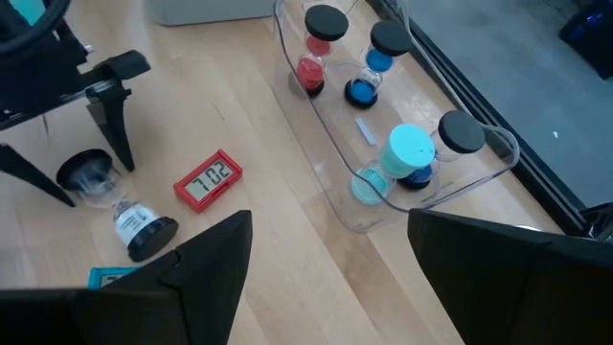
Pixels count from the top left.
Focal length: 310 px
Laying a cloth over one half of the frame, left or right, which half leaves the red timer seen at 203,186 covered? Format: JSON -> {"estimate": "left"}
If y coordinates were measured upward from the bottom edge of the photo, which of the red timer seen at 203,186 or the small hourglass timer seen at 390,38 would have the larger y? Format: JSON -> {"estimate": "the small hourglass timer"}
After rotating the photo 90 degrees counterclockwise, is the red timer seen at 203,186 higher or lower than the small hourglass timer seen at 390,38? Format: JSON -> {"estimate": "lower"}
